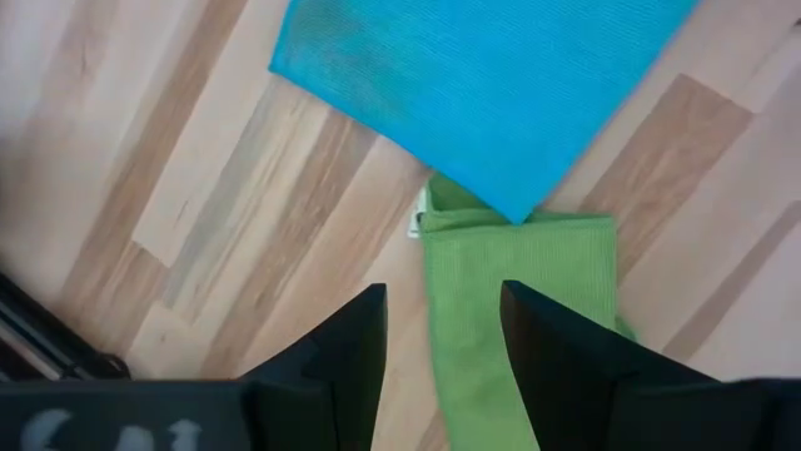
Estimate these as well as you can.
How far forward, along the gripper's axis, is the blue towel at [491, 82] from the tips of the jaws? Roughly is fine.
6 inches
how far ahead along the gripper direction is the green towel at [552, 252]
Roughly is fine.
5 inches
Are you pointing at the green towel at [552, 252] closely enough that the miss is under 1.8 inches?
no
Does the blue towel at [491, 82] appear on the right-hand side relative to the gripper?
yes
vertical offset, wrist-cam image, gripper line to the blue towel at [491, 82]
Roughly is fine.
up 2 inches
